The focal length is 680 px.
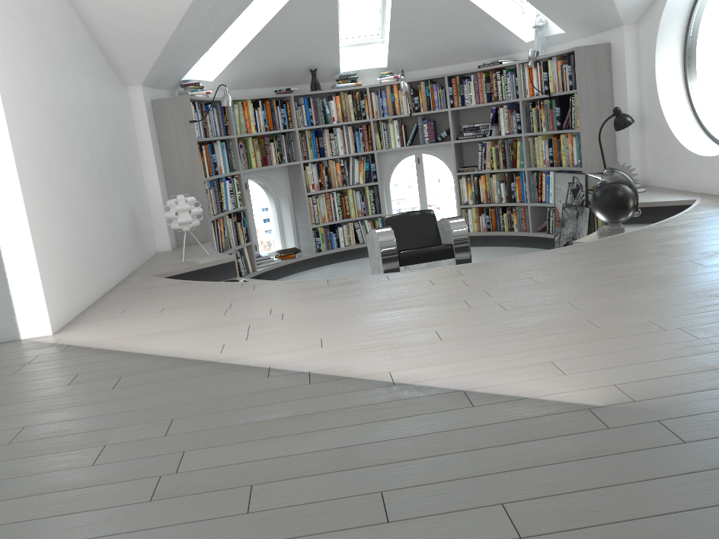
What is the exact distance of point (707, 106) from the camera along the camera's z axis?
20433mm

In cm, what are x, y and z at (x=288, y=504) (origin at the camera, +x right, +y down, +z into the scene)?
(-17, 56, 162)

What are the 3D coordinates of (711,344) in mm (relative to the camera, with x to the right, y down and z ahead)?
(1176, 250, 2264)

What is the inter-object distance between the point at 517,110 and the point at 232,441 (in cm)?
624

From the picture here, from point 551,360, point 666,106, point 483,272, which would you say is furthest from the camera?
point 666,106

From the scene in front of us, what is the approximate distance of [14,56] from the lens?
139 inches

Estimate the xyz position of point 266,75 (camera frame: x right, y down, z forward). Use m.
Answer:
(-1.05, -2.21, 7.65)

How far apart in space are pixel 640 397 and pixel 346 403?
88cm

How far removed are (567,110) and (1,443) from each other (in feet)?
20.2

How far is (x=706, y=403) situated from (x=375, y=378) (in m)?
1.02

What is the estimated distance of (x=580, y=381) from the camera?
6.90 feet

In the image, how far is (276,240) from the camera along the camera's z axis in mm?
18300

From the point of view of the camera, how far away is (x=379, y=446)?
185 centimetres

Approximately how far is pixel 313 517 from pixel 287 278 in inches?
245

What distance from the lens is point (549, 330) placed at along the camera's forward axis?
2.62 metres

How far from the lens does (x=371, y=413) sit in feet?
6.78

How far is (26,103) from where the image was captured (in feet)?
11.9

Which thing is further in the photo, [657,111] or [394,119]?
[394,119]

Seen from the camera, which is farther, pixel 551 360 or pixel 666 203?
pixel 666 203

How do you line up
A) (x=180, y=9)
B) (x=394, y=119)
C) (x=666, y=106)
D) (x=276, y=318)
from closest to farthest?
(x=276, y=318) < (x=180, y=9) < (x=666, y=106) < (x=394, y=119)

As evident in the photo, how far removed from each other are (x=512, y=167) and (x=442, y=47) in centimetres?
162

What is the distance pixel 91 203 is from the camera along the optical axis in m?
4.48
